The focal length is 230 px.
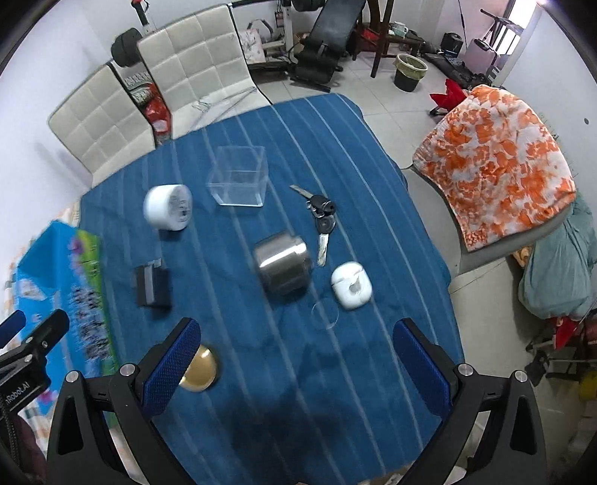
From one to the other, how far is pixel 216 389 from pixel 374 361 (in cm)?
21.6

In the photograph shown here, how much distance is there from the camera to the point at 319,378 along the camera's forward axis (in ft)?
0.840

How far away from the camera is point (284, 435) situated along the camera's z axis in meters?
0.230

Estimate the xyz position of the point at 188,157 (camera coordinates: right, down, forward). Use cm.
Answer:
(-19.0, -15.0, 35.2)

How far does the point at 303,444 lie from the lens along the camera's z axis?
8.86 inches

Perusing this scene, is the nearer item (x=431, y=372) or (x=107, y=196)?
(x=431, y=372)

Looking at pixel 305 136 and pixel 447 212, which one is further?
pixel 447 212

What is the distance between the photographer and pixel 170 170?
34.7 centimetres

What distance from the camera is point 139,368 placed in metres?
0.063

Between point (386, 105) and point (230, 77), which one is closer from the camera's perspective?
point (230, 77)

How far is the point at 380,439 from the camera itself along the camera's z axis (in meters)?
0.221

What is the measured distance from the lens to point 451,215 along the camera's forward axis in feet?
2.051

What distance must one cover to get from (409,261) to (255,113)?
36.1cm

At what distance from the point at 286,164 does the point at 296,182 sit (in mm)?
37

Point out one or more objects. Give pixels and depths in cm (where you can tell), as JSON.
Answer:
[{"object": "clear plastic cube", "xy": [240, 177]}, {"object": "gold disc", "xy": [199, 368], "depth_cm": 24.6}, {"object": "white earbud case", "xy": [351, 286], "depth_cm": 27.7}, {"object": "steel tin", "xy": [283, 263], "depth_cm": 24.4}, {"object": "orange cover", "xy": [497, 156]}, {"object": "white roll", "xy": [169, 209], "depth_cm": 27.3}]

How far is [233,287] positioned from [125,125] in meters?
0.976

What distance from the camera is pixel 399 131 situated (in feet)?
4.111

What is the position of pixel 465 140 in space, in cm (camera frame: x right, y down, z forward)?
(45.5, -28.5, 46.4)
